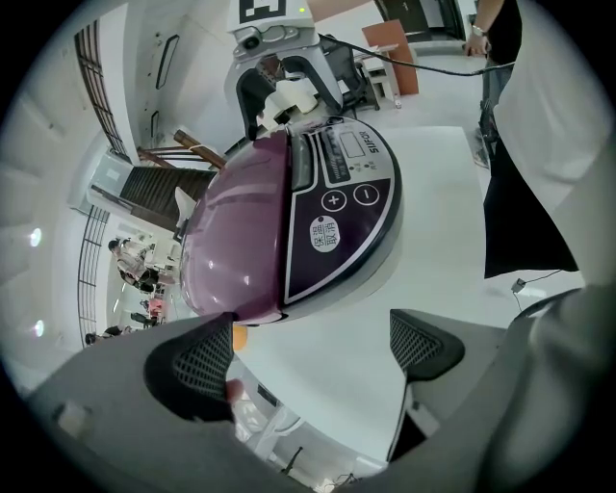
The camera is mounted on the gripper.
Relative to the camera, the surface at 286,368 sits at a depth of 277 mm.
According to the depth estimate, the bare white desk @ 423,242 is 221 mm from the camera.
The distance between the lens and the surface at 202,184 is 2482 mm.
